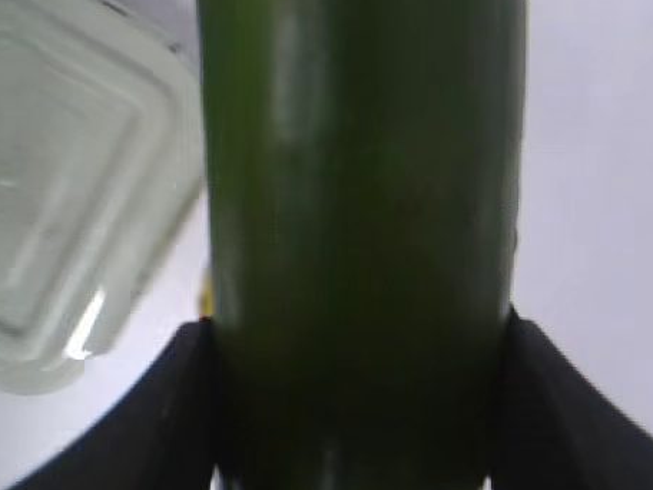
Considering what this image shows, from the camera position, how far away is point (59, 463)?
7.9 cm

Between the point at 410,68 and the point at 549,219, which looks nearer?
the point at 410,68

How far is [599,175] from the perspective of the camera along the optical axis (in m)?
0.305

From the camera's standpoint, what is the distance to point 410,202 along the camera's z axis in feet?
0.291

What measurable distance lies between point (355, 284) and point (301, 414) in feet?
0.071

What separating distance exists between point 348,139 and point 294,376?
0.113 feet

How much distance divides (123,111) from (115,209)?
3.5cm

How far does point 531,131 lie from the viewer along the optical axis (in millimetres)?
303

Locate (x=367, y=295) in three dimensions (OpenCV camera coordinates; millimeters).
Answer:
(5, 7, 93)

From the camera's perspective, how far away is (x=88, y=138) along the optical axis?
9.73 inches

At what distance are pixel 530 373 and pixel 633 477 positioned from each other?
0.079 feet

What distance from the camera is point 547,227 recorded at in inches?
12.20

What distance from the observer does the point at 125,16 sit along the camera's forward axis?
24.5cm

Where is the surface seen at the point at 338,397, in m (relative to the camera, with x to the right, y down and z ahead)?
(0.002, 0.021, 0.098)

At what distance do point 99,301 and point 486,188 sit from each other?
0.199m

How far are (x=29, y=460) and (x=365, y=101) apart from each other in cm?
30.9

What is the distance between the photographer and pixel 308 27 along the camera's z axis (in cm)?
8.3

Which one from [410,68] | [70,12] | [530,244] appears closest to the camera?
[410,68]

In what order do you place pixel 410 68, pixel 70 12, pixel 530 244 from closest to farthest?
1. pixel 410 68
2. pixel 70 12
3. pixel 530 244

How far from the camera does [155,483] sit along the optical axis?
0.244ft

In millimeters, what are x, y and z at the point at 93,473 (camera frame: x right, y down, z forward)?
(-24, 24, 76)

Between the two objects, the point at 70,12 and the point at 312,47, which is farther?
the point at 70,12
